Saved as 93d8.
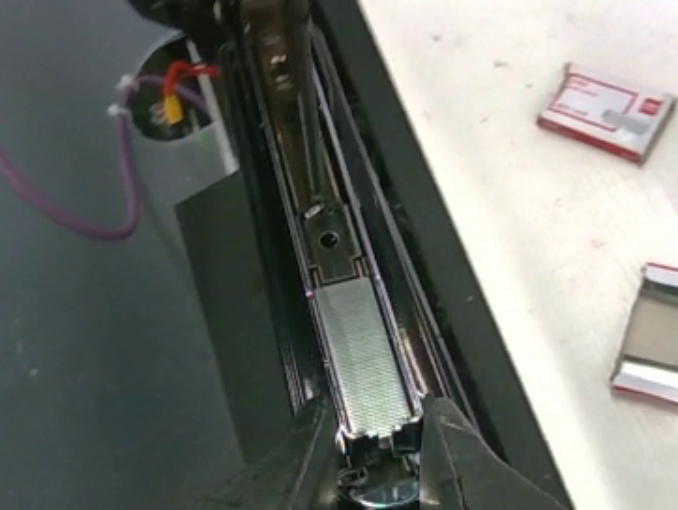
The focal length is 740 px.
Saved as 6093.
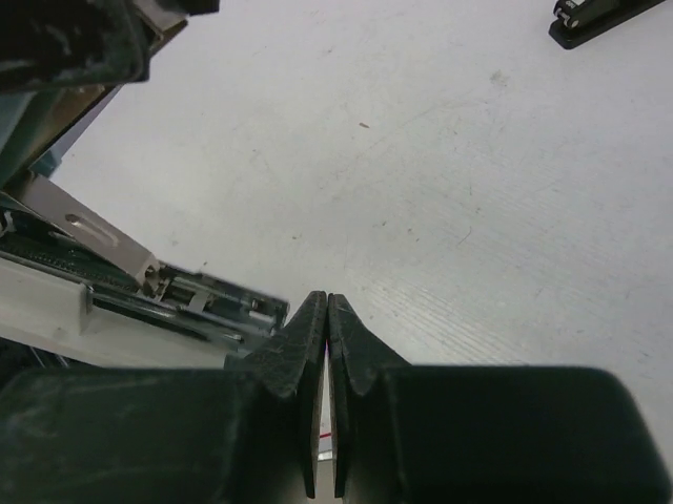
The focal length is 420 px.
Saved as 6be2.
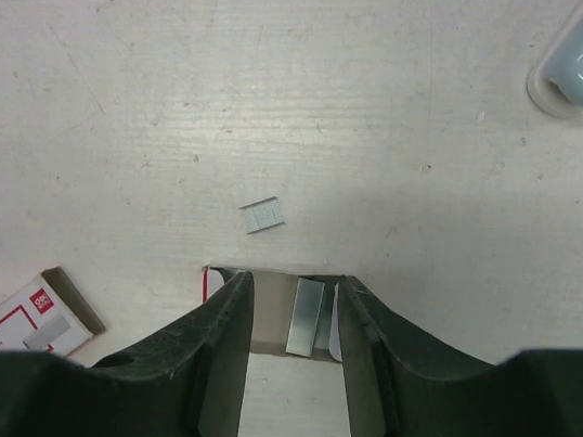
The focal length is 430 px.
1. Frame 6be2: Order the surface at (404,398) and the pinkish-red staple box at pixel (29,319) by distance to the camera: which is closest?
the surface at (404,398)
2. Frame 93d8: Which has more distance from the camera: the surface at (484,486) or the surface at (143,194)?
the surface at (143,194)
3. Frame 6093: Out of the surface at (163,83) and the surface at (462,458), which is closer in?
the surface at (462,458)
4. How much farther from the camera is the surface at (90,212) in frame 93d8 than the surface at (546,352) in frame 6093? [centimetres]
27.9 cm
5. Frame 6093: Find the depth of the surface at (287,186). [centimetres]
41.3 cm
